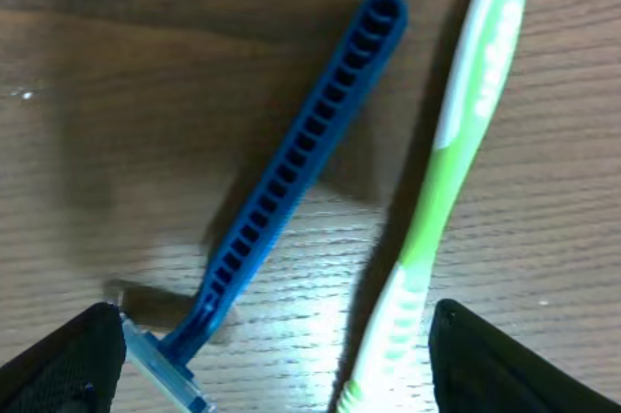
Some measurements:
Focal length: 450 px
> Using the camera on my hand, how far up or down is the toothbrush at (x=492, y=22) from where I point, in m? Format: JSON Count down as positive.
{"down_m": -0.056}
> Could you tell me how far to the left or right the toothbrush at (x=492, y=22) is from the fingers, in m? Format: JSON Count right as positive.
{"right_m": 0.055}
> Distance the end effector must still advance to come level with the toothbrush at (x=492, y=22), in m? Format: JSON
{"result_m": 0.040}
